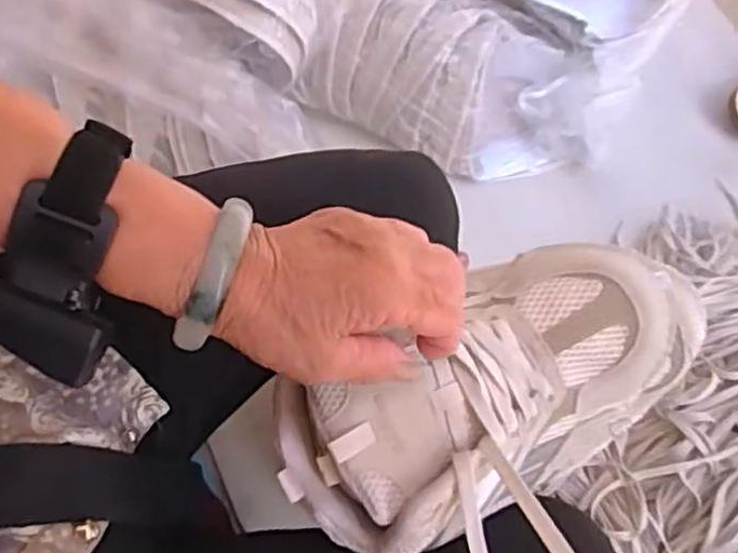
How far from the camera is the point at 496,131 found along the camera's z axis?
908 mm

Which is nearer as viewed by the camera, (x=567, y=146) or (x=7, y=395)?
(x=7, y=395)

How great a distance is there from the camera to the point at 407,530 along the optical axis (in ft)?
1.23

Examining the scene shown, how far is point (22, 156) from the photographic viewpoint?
0.27 m

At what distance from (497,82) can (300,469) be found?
2.014 feet

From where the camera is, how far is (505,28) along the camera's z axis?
827 millimetres

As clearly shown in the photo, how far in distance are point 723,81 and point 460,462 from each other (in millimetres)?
801

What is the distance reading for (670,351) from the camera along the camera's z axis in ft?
1.41

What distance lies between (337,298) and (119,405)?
0.15 metres

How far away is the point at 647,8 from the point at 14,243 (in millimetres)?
753

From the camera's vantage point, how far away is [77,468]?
30.9 centimetres

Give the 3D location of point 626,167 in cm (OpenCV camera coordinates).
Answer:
(29.7, -12.8, 94.1)

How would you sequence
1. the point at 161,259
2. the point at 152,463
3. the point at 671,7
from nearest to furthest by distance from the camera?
1. the point at 161,259
2. the point at 152,463
3. the point at 671,7

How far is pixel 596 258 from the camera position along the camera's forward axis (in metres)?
0.41

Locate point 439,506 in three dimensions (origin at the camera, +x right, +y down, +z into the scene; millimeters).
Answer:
(32, 110, 374)

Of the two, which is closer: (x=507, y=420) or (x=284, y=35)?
(x=507, y=420)

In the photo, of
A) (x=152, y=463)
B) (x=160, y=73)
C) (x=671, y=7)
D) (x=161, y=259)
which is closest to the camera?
(x=161, y=259)

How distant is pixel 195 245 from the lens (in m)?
0.29

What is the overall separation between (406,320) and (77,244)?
0.14 metres

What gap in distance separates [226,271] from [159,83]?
1.613ft

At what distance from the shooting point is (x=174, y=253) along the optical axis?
29.2 cm

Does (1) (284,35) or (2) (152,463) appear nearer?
(2) (152,463)

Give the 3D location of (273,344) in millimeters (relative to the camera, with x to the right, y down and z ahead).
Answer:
(-39, 27, 307)
